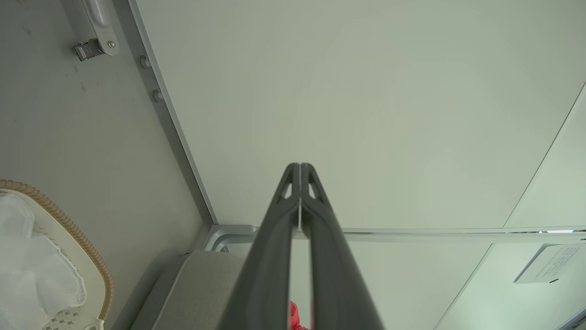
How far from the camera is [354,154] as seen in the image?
0.693m

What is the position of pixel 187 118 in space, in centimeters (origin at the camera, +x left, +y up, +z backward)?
(32.7, 11.5, -67.8)

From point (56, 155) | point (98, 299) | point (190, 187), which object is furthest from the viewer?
point (190, 187)

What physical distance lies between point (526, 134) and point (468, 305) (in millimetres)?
933

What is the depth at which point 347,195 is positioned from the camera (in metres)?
0.786

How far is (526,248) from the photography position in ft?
2.577

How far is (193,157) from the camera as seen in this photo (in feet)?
2.471

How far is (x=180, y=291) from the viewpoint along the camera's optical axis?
0.596 meters

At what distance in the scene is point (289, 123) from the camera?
657mm

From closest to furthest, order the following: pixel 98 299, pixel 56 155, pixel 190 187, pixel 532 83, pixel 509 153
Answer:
pixel 98 299
pixel 56 155
pixel 532 83
pixel 509 153
pixel 190 187

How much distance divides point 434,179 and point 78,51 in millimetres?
993

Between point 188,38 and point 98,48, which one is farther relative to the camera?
point 188,38

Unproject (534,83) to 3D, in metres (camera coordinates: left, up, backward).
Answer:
(-0.592, 0.179, -0.514)

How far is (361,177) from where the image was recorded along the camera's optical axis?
0.738 m

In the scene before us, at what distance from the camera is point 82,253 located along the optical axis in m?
0.337

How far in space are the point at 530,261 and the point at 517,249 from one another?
10.9cm

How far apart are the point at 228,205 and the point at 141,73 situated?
52.2 centimetres

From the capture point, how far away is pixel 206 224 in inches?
38.90

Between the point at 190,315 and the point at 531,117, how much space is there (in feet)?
3.354

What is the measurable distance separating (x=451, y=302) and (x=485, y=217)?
575 mm

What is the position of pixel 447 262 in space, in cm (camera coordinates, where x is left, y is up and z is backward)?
(-62.6, -43.3, -88.2)

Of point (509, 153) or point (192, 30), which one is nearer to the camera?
point (192, 30)

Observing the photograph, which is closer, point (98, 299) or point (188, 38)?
point (98, 299)
